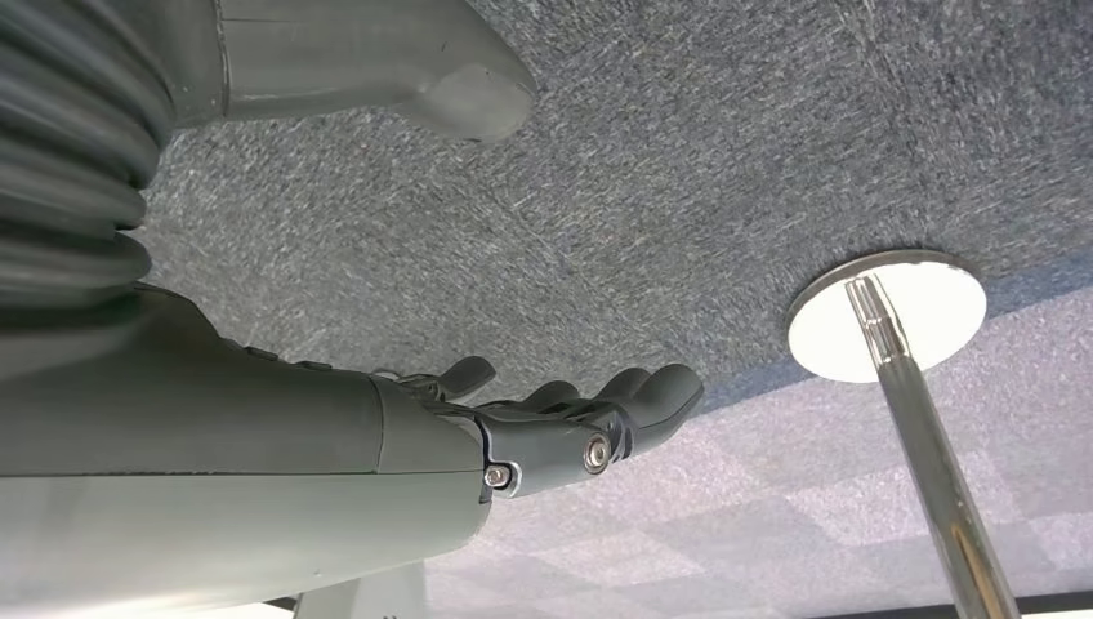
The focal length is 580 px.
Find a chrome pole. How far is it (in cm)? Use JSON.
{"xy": [973, 570], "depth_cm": 60.0}
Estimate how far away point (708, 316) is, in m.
1.007
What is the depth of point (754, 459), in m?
1.347
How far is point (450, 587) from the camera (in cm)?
272.2
